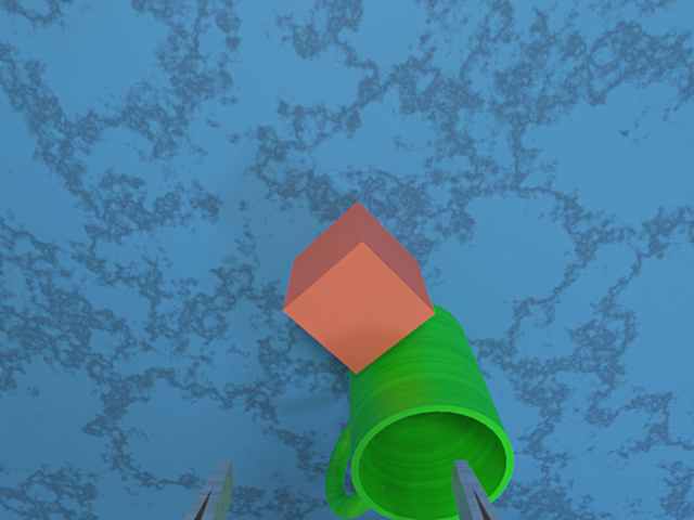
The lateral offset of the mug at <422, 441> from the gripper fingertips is 4.0 cm right.
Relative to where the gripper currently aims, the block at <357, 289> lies 0.6 cm right and 0.5 cm up.
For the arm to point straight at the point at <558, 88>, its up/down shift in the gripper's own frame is 8.0 cm up.
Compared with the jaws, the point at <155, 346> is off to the left.
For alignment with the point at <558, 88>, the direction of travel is right.
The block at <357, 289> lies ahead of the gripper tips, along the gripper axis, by 9.0 cm.
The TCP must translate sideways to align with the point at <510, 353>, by 9.3 cm right.
